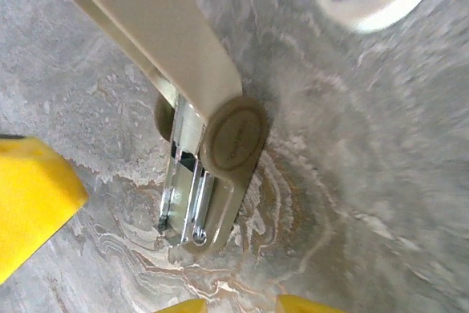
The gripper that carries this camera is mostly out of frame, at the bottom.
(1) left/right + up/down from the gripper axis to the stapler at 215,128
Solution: Left 0.007 metres, up 0.051 metres.
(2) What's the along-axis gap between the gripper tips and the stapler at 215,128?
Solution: Approx. 0.015 metres.
